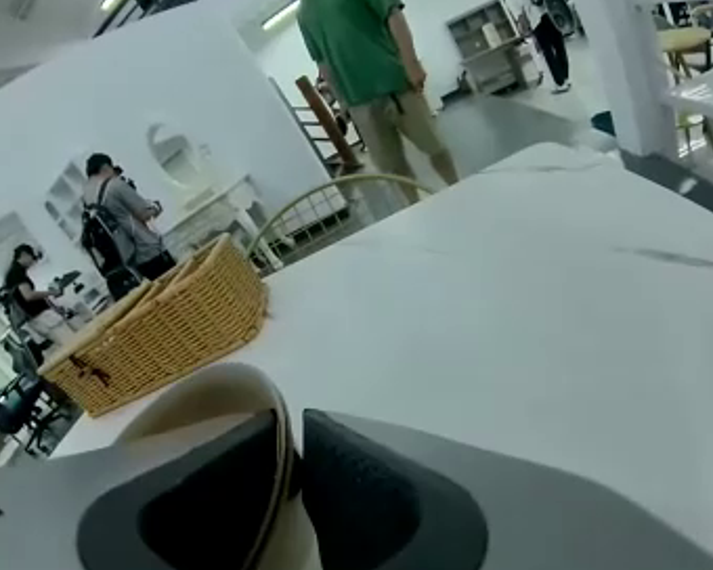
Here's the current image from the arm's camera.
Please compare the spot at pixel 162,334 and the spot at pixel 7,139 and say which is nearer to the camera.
The spot at pixel 162,334

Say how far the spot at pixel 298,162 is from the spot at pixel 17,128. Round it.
3.4 m

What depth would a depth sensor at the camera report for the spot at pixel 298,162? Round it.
2.4 m

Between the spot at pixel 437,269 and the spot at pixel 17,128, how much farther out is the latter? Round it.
1.8 m

